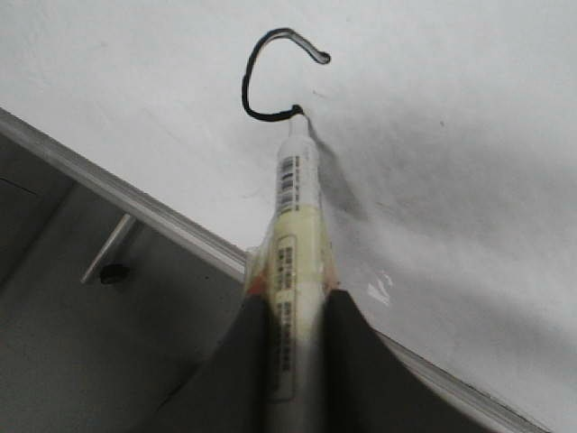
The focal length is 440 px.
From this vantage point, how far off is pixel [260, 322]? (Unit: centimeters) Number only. 10
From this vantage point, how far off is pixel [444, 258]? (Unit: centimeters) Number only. 16
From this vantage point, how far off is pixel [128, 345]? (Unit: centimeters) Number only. 116
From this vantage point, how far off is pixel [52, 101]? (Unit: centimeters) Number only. 25
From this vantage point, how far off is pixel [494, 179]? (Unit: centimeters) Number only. 14
